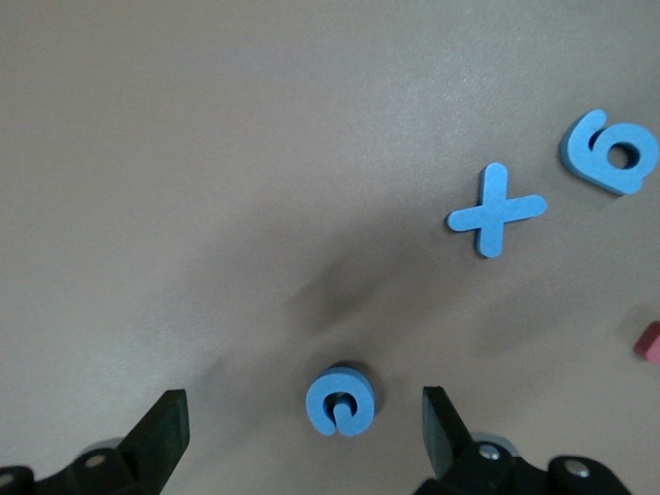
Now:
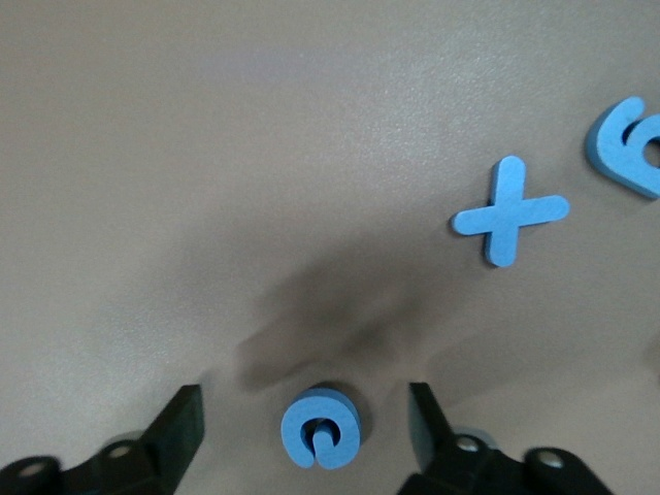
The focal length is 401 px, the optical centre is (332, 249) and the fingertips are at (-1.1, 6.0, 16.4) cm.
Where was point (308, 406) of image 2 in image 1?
[329, 382]
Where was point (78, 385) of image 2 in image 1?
[130, 370]
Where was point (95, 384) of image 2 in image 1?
[144, 369]
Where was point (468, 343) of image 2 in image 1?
[465, 325]
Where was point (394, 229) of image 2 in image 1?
[398, 228]
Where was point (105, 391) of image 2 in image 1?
[153, 375]
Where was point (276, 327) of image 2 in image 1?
[300, 315]
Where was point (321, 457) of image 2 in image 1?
[341, 426]
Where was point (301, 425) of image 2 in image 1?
[323, 398]
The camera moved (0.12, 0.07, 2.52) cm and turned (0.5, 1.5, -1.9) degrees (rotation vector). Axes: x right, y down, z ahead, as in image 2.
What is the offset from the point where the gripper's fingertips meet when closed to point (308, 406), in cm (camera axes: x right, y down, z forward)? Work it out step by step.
In image 1: (329, 382)
Lens distortion: small
Corrected for the turn = (329, 382) rotated by (-0.5, -1.5, 1.9) degrees = (314, 386)
Parallax in y = 386 − 406 = -20 px
Pixels from centre = 386 − 249 = 137 px
Depth = (focal length × move down − pixels from centre × move ahead) / parallax = (401 × 0.07 − 137 × 2.52) / (-20) = (28.07 − 345.24) / (-20) = -317.17 / (-20) = 15.9 cm
Right of the camera = (x − centre x) × depth / focal length = (308 − 332) × 15.9 / 401 = -1.0 cm
Down from the camera = (y − centre y) × depth / focal length = (406 − 249) × 15.9 / 401 = 6.2 cm
Offset = (right, down, depth) − fingertips = (-1.0, 6.2, 15.9) − (-1.1, 6.0, 16.4) = (0.1, 0.2, -0.5) cm
Between the fingers? yes
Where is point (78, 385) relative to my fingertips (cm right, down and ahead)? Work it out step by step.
In image 1: (130, 370)
Lens distortion: small
Corrected for the turn = (130, 370) rotated by (-0.5, -1.5, 1.9) degrees = (112, 368)
Parallax in x = 112 − 78 = 34 px
Pixels from centre = 112 − 332 = -220 px
Depth = (focal length × move right − pixels from centre × move ahead) / parallax = (401 × 0.12 − (-220) × 2.52) / 34 = (48.12 − (-554.4)) / 34 = 602.52 / 34 = 17.7 cm
Right of the camera = (x − centre x) × depth / focal length = (78 − 332) × 17.7 / 401 = -11.2 cm
Down from the camera = (y − centre y) × depth / focal length = (385 − 249) × 17.7 / 401 = 6.0 cm
Offset = (right, down, depth) − fingertips = (-11.2, 6.0, 17.7) − (-1.1, 6.0, 16.4) = (-10.1, 0.0, 1.3) cm
Between the fingers? no
